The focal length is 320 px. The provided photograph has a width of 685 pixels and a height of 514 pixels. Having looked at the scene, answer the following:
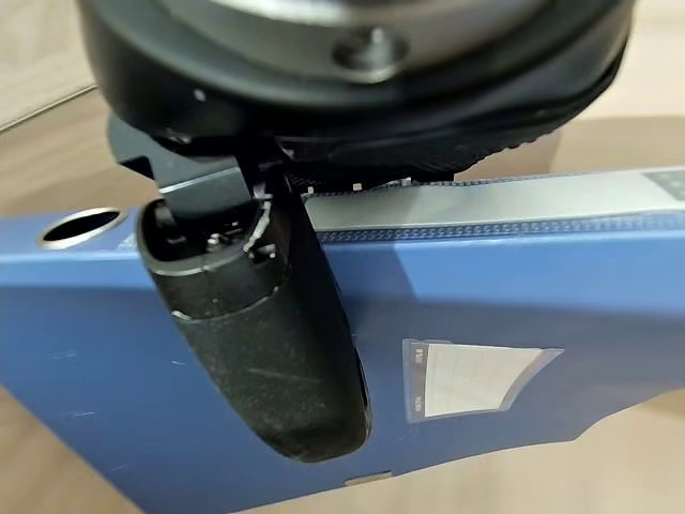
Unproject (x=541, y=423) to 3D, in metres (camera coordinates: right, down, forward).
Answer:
(0.088, 0.069, 0.144)

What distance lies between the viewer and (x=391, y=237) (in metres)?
0.084

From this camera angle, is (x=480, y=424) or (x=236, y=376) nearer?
(x=236, y=376)

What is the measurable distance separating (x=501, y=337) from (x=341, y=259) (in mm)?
60

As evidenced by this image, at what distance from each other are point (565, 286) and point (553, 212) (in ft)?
0.071

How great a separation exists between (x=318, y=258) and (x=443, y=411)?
10.4 centimetres

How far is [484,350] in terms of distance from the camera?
0.109 meters

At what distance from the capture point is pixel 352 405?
0.075 meters

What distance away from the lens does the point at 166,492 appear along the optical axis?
179 mm

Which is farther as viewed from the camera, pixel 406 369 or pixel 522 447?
pixel 522 447

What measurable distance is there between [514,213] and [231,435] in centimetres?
13.9

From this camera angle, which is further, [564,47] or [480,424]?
[480,424]

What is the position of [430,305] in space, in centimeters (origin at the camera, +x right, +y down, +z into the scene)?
(2.6, 1.2, 9.5)

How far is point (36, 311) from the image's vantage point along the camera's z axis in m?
0.104

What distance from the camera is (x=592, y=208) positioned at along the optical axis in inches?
3.31

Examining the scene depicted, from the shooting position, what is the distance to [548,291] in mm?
92

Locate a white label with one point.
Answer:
(466, 380)

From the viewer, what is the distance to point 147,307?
101 mm
